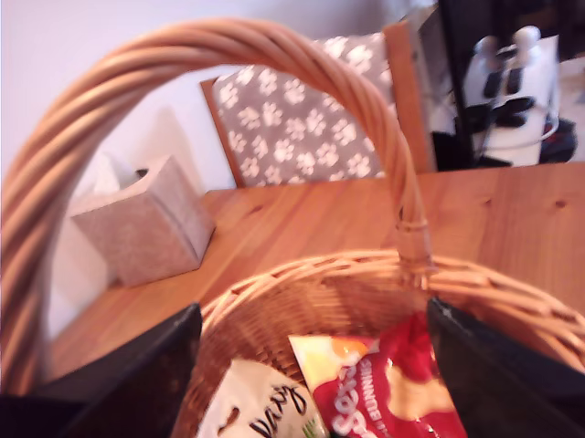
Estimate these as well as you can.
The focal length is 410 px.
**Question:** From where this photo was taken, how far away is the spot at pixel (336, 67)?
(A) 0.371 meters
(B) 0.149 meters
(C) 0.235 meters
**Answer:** B

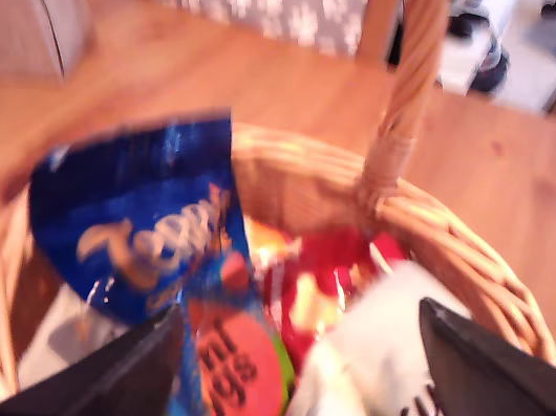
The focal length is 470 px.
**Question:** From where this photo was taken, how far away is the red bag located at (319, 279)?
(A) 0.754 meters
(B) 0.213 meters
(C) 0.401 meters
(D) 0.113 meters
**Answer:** B

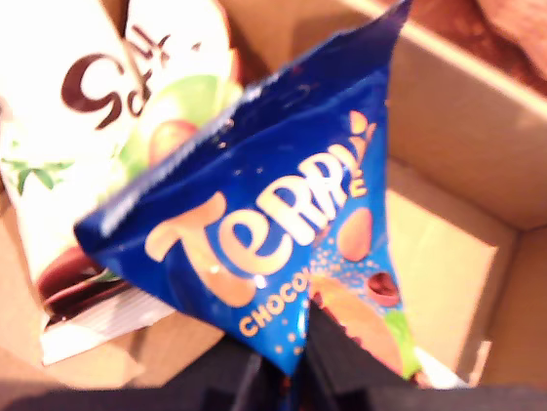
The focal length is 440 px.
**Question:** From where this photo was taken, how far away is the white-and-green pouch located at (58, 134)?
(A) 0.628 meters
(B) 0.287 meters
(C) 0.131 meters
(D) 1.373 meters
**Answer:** C

